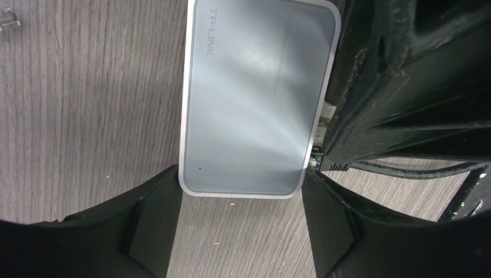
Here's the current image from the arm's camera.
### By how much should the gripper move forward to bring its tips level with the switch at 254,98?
Around 1.0 cm forward.

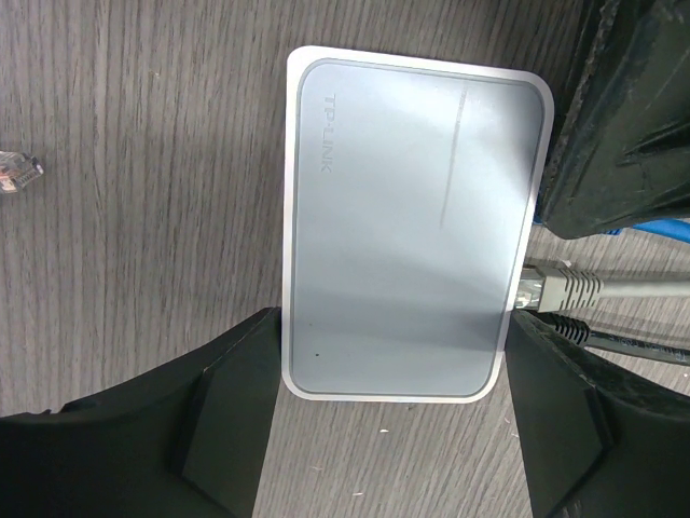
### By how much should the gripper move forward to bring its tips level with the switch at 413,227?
Around 0.8 cm forward.

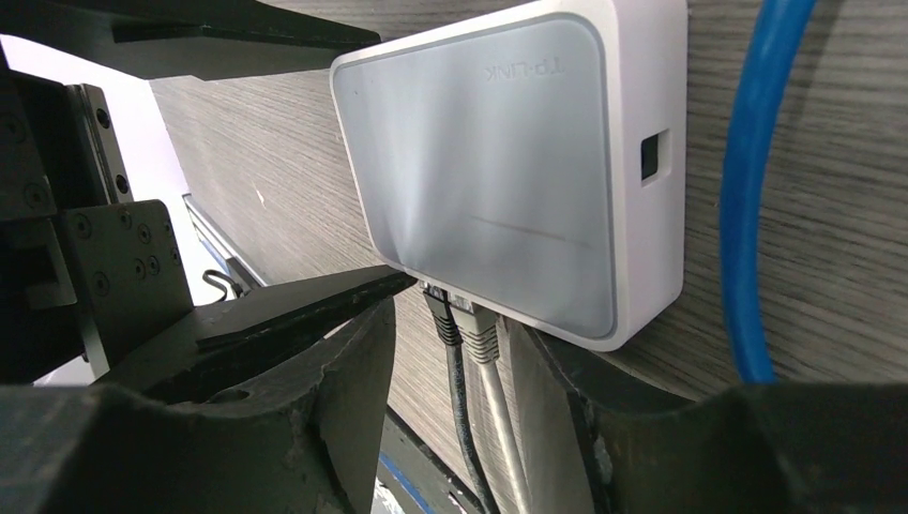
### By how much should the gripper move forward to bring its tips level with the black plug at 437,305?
Around 0.7 cm forward.

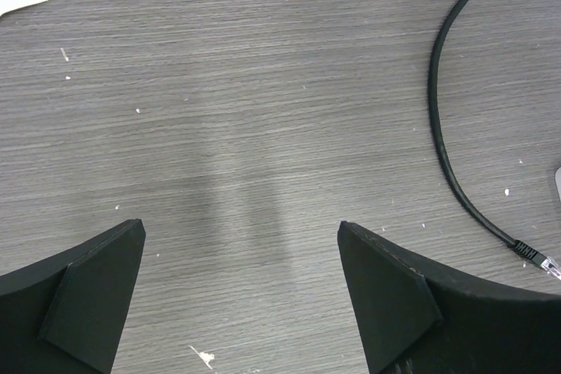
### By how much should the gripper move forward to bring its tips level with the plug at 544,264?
Around 4.6 cm forward.

